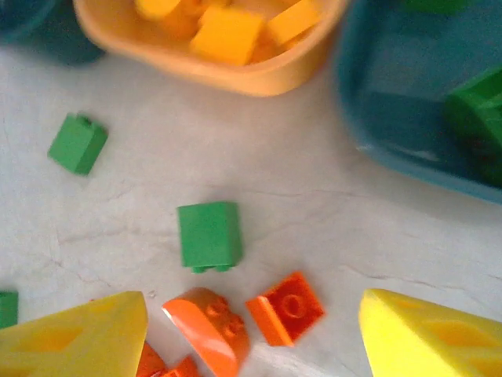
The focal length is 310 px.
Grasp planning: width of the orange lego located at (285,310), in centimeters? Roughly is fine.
Roughly 4cm.
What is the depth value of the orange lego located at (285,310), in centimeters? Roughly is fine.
The camera is 18cm from the orange lego located at (285,310).
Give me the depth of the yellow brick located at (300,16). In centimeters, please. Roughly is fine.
Close to 20cm.
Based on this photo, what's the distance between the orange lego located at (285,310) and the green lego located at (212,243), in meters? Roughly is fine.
Looks like 0.06m.
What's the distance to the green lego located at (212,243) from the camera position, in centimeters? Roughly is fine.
19cm, roughly.
